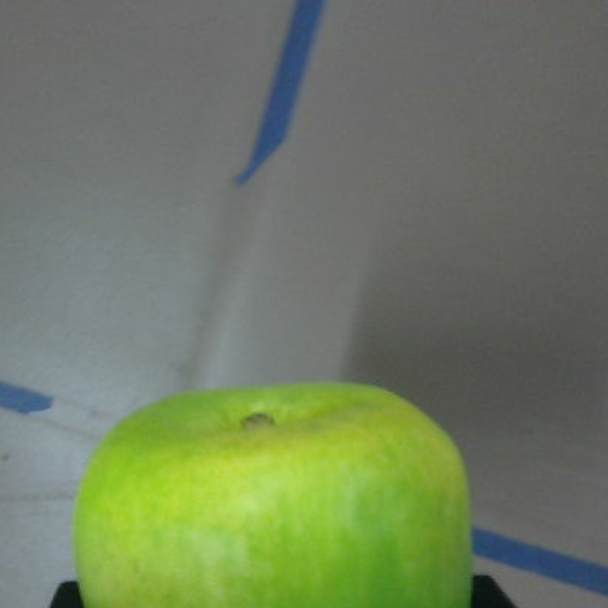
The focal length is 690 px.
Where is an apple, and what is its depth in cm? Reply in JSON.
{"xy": [272, 548], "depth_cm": 11.9}
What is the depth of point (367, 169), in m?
0.229
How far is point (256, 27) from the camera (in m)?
0.230
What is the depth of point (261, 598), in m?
0.118
